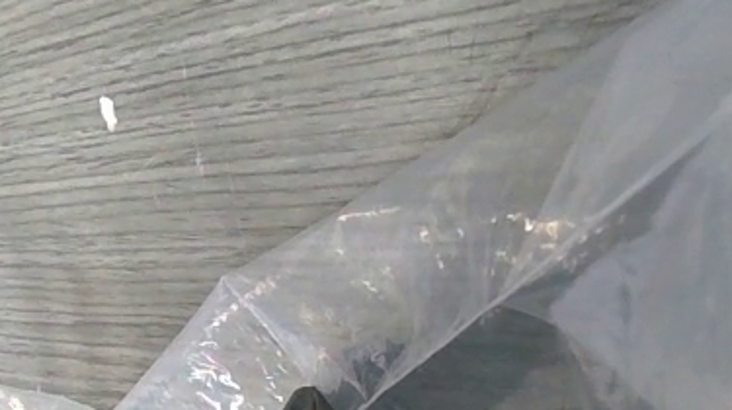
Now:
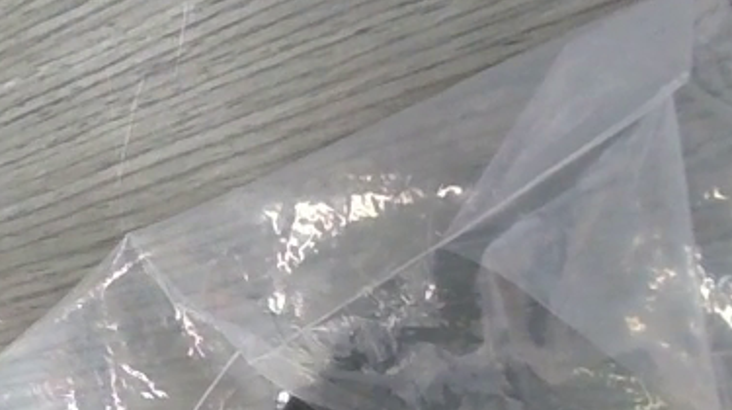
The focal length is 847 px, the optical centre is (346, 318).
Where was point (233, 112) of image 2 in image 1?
[653, 106]
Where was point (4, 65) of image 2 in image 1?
out of view
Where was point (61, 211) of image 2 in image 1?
[357, 178]
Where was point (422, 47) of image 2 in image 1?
out of view
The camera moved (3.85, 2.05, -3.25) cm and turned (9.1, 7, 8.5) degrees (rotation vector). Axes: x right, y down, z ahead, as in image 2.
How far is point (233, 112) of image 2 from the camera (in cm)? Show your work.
In image 1: (653, 106)
Lens distortion: small
With the camera's turn undone = (653, 106) rotated by (-9.1, -7, -8.5) degrees = (511, 216)
Disparity in x = 511 - 233 = 278 px
Pixels from centre = 511 - 346 = 165 px
Depth = (focal length × move right - pixels from centre × move ahead) / disparity = (847 × 3.85 - 165 × (-3.25)) / 278 = (3260.95 - (-536.25)) / 278 = 3797.2 / 278 = 13.7 cm
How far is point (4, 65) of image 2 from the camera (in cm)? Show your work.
In image 1: out of view, so can't triangulate
Depth by eye ≈ 15.0 cm
